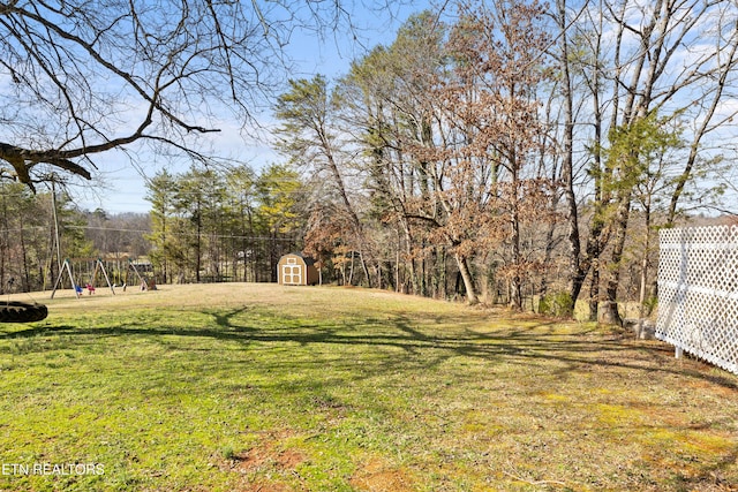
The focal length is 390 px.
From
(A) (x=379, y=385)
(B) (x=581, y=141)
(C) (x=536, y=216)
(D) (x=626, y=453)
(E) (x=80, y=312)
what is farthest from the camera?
(B) (x=581, y=141)

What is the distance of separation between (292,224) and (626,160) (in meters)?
16.5

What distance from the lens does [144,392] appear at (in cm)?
343

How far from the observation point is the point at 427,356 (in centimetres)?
514

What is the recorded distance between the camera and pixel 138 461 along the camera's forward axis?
2307mm

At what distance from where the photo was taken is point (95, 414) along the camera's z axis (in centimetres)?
294

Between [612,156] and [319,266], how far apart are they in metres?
14.4

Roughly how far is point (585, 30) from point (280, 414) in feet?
36.0

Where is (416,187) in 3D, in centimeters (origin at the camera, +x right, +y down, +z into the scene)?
(197, -242, 1609)

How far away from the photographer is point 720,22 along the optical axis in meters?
7.21

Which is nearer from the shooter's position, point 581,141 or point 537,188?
point 537,188

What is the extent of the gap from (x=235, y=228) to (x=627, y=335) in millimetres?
23127

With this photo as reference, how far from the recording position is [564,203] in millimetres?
11273

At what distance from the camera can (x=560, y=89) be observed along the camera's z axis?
37.3ft

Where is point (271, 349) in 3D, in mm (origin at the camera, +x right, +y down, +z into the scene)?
(-1297, 1381, 5195)

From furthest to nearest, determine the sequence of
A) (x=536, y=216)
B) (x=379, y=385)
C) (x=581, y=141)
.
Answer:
(x=581, y=141), (x=536, y=216), (x=379, y=385)

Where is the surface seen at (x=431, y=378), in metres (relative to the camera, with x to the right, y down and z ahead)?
(0.68, 1.43, 4.21)

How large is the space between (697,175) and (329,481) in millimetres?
8189

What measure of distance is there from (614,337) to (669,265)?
1.69 m

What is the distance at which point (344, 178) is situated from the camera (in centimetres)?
1541

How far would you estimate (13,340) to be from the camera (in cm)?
502

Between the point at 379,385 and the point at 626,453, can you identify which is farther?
the point at 379,385

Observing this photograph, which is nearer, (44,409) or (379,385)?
(44,409)
